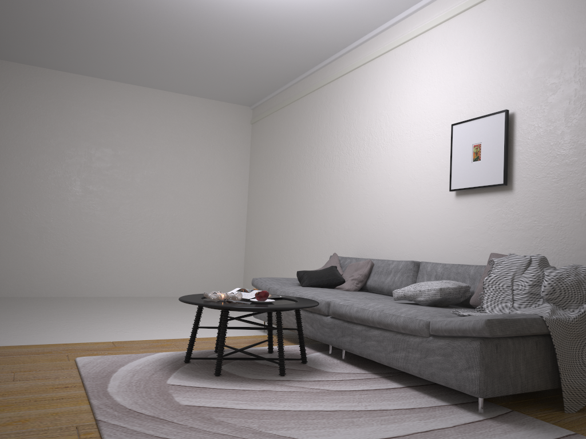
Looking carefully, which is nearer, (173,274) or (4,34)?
(4,34)

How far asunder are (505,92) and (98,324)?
4209 millimetres

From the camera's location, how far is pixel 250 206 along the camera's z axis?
27.6ft

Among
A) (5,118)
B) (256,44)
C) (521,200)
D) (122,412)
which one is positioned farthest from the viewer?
(5,118)

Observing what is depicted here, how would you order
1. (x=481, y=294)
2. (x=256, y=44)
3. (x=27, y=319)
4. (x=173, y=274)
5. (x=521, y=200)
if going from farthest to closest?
(x=173, y=274), (x=256, y=44), (x=27, y=319), (x=521, y=200), (x=481, y=294)

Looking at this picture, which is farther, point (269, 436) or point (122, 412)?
point (122, 412)

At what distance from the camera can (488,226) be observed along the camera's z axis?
13.0 ft

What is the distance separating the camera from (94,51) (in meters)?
6.45

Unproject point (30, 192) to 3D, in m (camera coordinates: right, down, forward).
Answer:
(-3.92, -0.38, 7.02)

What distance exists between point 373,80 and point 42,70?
15.7 feet

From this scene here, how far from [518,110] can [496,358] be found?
206 cm

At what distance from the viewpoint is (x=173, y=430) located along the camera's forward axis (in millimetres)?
2116

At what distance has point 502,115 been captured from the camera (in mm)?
3842

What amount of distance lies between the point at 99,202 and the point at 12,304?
1.90 metres

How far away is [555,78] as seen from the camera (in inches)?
139

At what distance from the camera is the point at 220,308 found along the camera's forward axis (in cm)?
317

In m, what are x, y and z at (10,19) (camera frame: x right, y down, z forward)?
(-3.35, -2.22, 5.61)

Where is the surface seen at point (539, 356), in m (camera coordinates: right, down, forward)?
(1.20, 0.73, 2.69)

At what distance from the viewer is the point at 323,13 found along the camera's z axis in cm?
514

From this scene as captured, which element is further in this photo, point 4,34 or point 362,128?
point 4,34

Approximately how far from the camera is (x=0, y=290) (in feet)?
22.4

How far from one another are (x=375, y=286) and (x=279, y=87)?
4110 millimetres

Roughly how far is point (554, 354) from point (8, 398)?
281 cm
